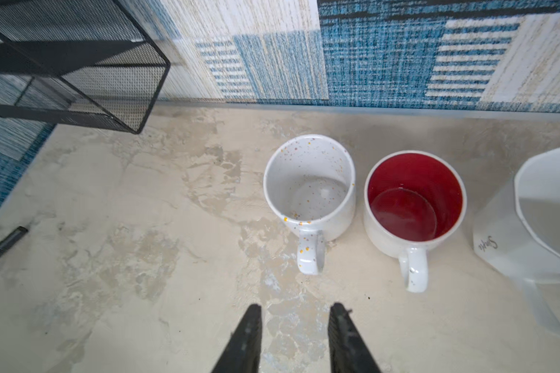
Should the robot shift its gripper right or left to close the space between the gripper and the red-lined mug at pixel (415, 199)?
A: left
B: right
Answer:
B
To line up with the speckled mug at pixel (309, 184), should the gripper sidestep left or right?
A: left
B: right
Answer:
B
